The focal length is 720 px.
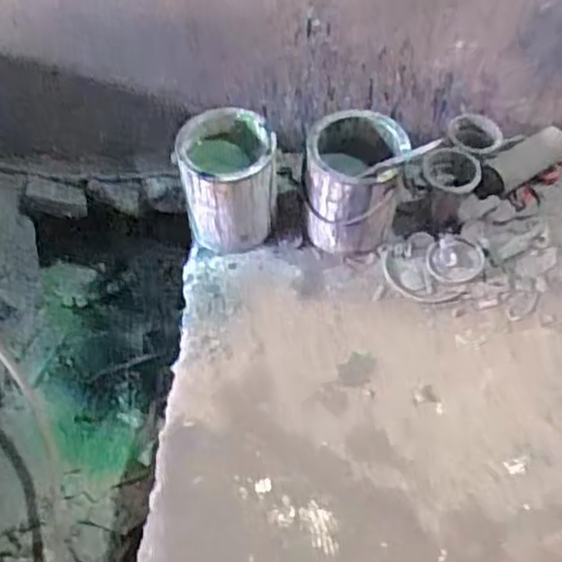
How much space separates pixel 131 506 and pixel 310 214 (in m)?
0.621

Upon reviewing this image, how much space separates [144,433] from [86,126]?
1.997 feet

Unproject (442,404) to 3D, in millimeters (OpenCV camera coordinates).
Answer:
(257, 197, 1152)

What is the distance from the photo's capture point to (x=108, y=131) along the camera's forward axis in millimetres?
1396

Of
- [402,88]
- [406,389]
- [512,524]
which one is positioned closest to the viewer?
[512,524]

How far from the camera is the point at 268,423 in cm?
110.6

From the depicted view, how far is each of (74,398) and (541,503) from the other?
34.00 inches

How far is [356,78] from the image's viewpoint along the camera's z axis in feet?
4.292

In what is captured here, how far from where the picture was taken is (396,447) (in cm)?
111.5

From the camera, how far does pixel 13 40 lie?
3.963 ft

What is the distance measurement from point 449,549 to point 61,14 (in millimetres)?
1015

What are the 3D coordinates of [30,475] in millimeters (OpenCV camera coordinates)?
(-459, 356, 1296)

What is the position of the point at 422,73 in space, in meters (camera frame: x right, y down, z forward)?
(0.251, -0.368, 1.279)

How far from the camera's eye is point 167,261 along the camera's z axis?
160.5cm

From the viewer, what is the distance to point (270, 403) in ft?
3.688

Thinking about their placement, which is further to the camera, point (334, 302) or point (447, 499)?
point (334, 302)

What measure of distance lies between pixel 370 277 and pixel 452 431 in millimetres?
306

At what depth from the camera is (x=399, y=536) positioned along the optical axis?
102.4 cm

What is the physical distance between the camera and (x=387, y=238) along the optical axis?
1.310m

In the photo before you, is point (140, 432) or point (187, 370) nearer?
point (187, 370)

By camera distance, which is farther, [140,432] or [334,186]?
[140,432]

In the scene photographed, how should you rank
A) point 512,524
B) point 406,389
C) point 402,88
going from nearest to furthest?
point 512,524 → point 406,389 → point 402,88

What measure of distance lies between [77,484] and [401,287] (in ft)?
2.277
